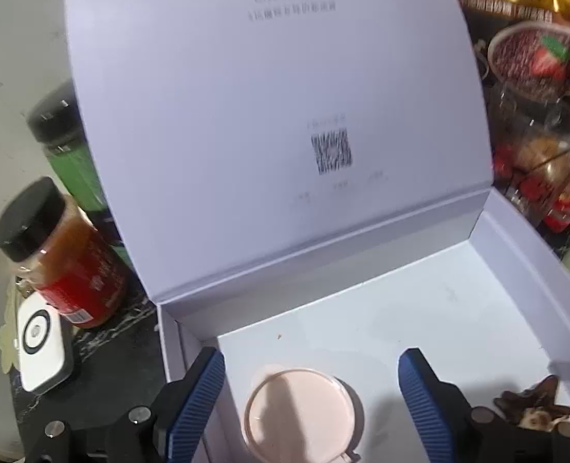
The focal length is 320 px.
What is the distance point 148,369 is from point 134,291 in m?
0.07

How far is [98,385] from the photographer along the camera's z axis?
0.18m

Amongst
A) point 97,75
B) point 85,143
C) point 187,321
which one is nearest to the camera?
point 97,75

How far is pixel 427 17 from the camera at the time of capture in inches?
5.52

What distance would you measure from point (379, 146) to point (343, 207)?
3.8 cm

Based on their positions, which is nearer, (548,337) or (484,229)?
(548,337)

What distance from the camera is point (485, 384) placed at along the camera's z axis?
5.83 inches

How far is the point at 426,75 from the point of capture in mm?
150

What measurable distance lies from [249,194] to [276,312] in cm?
8.5

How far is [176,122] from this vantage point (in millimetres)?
134

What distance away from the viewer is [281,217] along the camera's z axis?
15.6 cm

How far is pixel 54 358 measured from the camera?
0.18 meters

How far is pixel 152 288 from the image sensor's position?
0.15 m

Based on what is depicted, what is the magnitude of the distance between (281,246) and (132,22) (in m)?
0.14

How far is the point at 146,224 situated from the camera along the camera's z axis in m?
0.14

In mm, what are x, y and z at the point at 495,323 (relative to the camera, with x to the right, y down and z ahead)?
(142, 60, 172)

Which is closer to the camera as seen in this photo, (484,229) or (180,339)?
(180,339)

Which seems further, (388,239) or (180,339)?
(388,239)

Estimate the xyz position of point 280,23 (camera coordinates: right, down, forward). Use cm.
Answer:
(-0.4, -10.2, 13.0)

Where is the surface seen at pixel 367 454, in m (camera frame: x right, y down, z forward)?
(0.044, 0.121, 0.137)

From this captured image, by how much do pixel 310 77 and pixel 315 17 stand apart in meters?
0.04

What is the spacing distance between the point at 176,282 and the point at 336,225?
88mm

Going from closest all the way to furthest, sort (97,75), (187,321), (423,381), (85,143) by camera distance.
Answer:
(423,381), (97,75), (85,143), (187,321)
